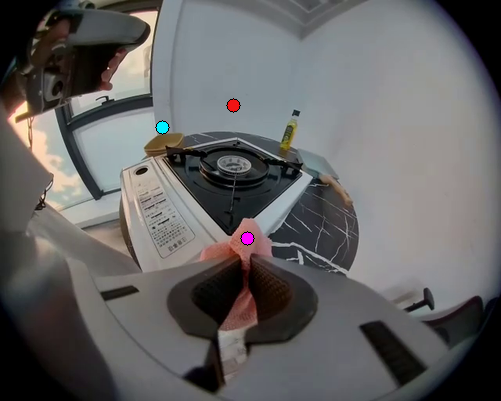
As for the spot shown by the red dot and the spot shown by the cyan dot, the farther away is the spot shown by the red dot.
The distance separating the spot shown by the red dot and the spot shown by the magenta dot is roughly 100 cm.
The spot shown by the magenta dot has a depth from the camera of 11 cm.
